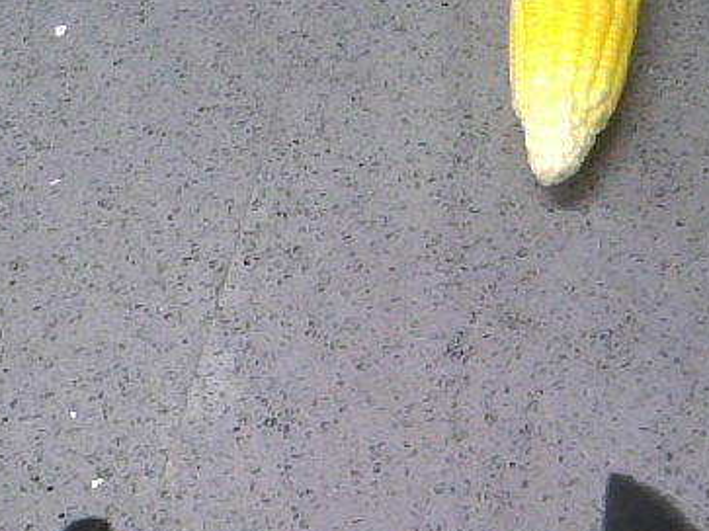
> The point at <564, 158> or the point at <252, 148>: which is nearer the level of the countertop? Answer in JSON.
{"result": "point at <252, 148>"}
